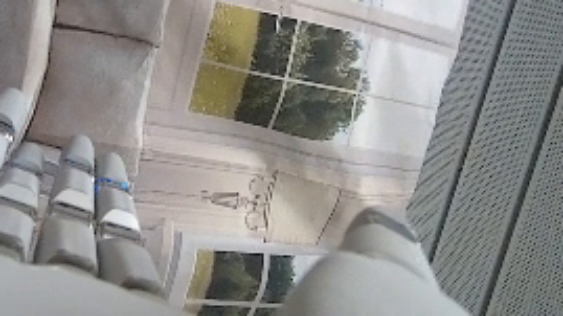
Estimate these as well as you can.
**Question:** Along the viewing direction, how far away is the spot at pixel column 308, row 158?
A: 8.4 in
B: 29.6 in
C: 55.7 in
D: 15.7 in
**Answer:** B

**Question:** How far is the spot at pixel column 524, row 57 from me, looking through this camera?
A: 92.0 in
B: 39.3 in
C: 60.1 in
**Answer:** C

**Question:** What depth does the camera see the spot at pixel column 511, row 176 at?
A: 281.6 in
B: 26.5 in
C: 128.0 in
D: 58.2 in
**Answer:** D

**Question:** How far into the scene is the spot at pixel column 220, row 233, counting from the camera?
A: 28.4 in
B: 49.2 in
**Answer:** A

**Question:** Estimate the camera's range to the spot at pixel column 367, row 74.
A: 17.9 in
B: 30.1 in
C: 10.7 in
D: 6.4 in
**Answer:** B

